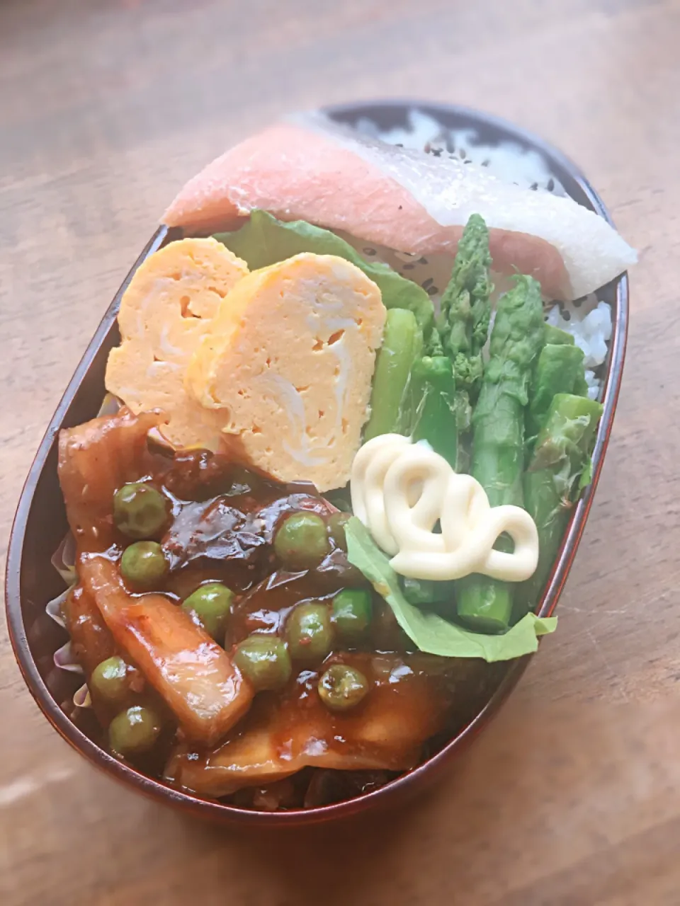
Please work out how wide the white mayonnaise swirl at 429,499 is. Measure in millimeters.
The white mayonnaise swirl at 429,499: about 21 mm.

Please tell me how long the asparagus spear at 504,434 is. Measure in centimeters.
About 7 cm, I think.

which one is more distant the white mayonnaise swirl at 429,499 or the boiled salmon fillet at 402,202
It's the boiled salmon fillet.

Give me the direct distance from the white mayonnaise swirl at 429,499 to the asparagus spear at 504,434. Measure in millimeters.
They're about 22 mm apart.

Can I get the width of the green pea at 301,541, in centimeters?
About 1 cm, judging by the image.

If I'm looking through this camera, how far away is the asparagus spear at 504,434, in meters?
Roughly 0.24 m.

